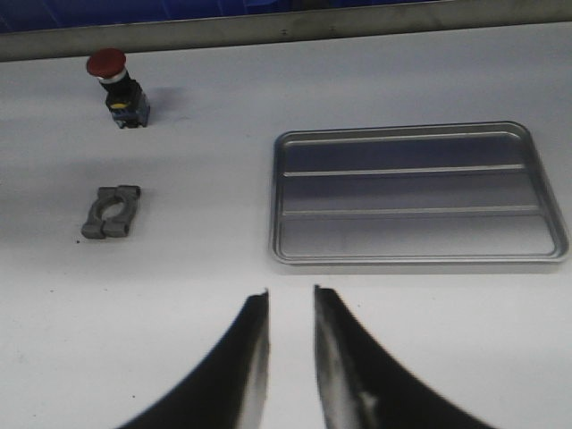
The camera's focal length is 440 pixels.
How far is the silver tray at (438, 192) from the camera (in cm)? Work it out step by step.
Real span ≈ 23.3 cm
Opposite edges: (274, 195), (551, 191)
Span in pixels = √((551 − 274)² + (195 − 191)²) = 277 px
Depth = focal length × real span / span in pixels = 440 × 23.3 / 277 = 37.0 cm
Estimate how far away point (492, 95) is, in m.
0.449
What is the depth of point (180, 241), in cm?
39.1
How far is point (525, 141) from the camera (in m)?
0.404
